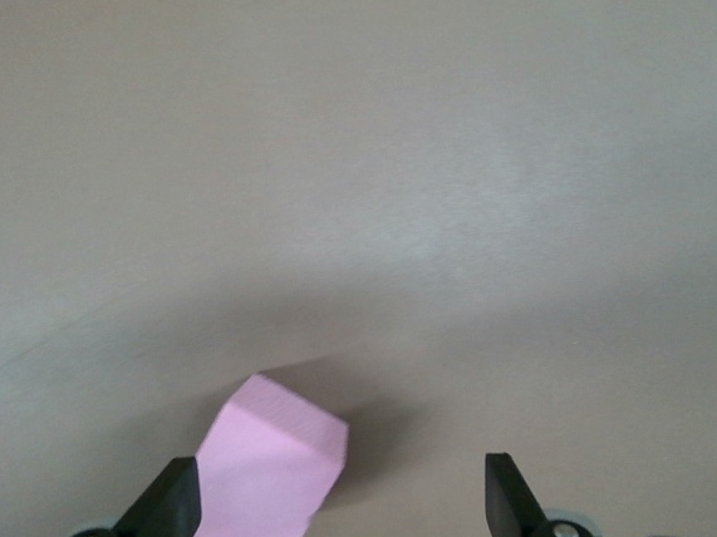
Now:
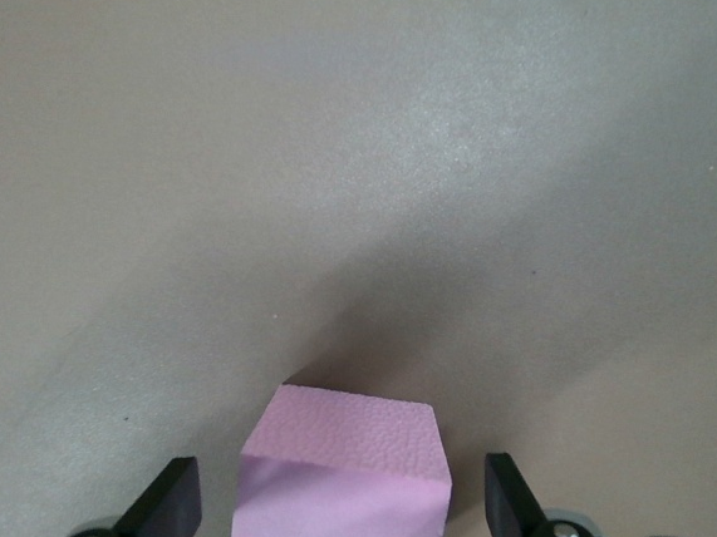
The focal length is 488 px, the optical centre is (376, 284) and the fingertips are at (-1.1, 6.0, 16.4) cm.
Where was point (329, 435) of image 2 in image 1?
[280, 414]
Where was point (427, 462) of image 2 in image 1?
[334, 450]
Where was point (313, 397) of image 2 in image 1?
[275, 388]
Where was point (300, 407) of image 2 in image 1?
[266, 390]
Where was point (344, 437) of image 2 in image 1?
[289, 418]
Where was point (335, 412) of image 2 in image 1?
[287, 402]
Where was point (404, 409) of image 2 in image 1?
[331, 419]
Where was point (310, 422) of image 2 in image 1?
[271, 401]
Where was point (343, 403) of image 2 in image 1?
[294, 399]
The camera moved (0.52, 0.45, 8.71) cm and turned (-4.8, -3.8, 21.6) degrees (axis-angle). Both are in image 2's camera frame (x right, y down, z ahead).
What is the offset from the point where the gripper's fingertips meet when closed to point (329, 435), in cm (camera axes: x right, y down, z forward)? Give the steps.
Match in image 1: (280, 414)
Lens distortion: small
With the camera's turn undone = (280, 414) rotated by (4.8, 3.8, -21.6) degrees = (359, 391)
Shift in y = 391 − 435 = -44 px
Pixels from centre = 391 − 284 = 107 px
Depth = (focal length × move down − pixels from centre × move ahead) / shift = (488 × 0.45 − 107 × 8.71) / (-44) = (219.6 − 931.97) / (-44) = -712.37 / (-44) = 16.2 cm
Right of the camera = (x − centre x) × depth / focal length = (329 − 376) × 16.2 / 488 = -1.6 cm
Down from the camera = (y − centre y) × depth / focal length = (435 − 284) × 16.2 / 488 = 5.0 cm
From the fingertips = (right, down, depth) − fingertips = (-1.6, 5.0, 16.2) − (-1.1, 6.0, 16.4) = (-0.5, -1.0, -0.2) cm
Would the fingertips close on that exact spot? yes
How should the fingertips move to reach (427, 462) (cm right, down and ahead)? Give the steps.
Match in image 1: (334, 450)
Lens distortion: small
With the camera's turn undone = (334, 450) rotated by (4.8, 3.8, -21.6) degrees = (421, 404)
Shift in y = 404 − 462 = -58 px
Pixels from centre = 404 − 284 = 120 px
Depth = (focal length × move down − pixels from centre × move ahead) / shift = (488 × 0.45 − 120 × 8.71) / (-58) = (219.6 − 1045.2) / (-58) = -825.6 / (-58) = 14.2 cm
Right of the camera = (x − centre x) × depth / focal length = (427 − 376) × 14.2 / 488 = 1.5 cm
Down from the camera = (y − centre y) × depth / focal length = (462 − 284) × 14.2 / 488 = 5.2 cm
From the fingertips = (right, down, depth) − fingertips = (1.5, 5.2, 14.2) − (-1.1, 6.0, 16.4) = (2.6, -0.8, -2.2) cm
Would the fingertips close on that exact spot? maybe
